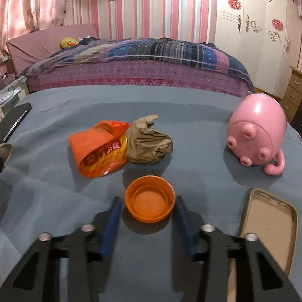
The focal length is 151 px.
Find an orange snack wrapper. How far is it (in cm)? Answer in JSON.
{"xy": [100, 151], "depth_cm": 15.1}
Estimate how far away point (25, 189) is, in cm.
12.9
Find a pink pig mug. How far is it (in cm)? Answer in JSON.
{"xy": [256, 129], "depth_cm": 11.9}
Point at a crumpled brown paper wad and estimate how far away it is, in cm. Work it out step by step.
Position in the image: (149, 146)
Opposite edges: (126, 153), (161, 132)
Size in the image = sqrt((161 - 126)^2 + (153 - 132)^2) = 41 px
True size: about 3.9 cm
Depth = focal length * true size / size in the image = 151 * 3.9 / 41 = 14.4 cm
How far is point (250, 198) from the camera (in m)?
0.115
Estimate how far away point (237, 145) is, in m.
0.147
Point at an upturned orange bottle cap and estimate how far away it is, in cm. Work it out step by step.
Position in the image: (150, 202)
Opposite edges: (124, 199), (174, 199)
Size in the image = 174 - 124 = 50 px
True size: about 4.0 cm
Depth = focal length * true size / size in the image = 151 * 4.0 / 50 = 12.1 cm
